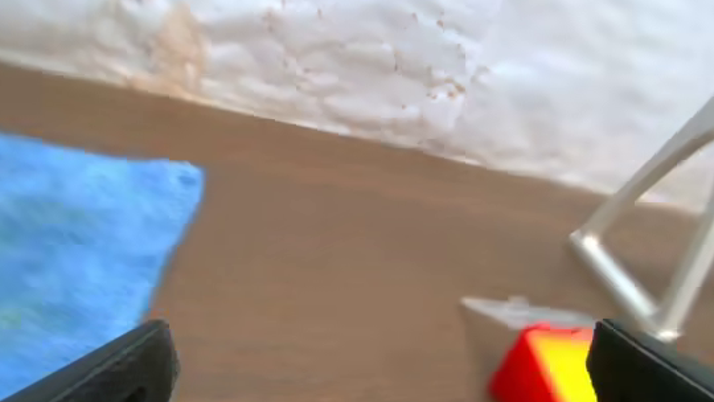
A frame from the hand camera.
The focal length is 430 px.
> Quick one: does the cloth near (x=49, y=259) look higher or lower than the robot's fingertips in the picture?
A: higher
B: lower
A: higher
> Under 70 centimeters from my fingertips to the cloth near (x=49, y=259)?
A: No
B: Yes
B: Yes
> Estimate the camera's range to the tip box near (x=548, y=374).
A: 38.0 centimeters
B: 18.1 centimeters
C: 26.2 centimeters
C: 26.2 centimeters
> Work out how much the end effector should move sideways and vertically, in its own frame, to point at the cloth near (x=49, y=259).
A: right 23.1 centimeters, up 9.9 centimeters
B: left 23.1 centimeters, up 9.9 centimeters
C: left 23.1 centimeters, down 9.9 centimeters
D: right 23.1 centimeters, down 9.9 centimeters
C: left 23.1 centimeters, down 9.9 centimeters
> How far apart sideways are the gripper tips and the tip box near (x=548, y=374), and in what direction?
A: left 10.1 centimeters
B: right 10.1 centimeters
B: right 10.1 centimeters
